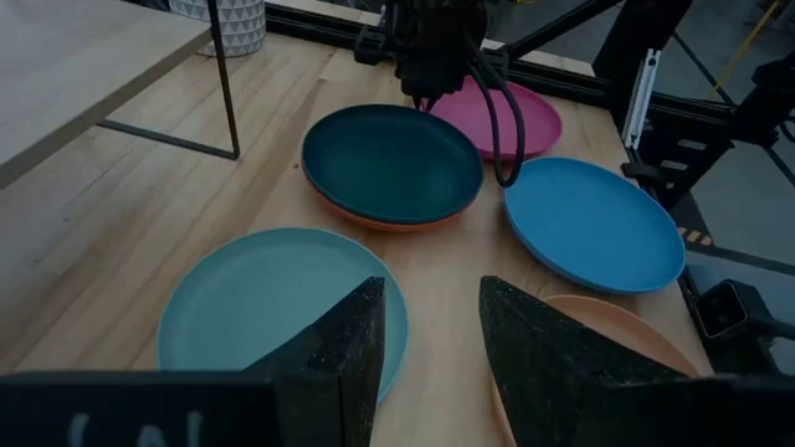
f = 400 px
> Horizontal direction for moving the orange plate located at (614,322) to the dark teal plate located at (393,165)? (left/right)
left
> Are the gripper's fingertips right or left of the light blue plate located at (257,291) from this viewpoint?
right
> Is 9 centimetres forward too short, in the sense that the gripper's fingertips would stop short of the light blue plate located at (257,291)?
Yep
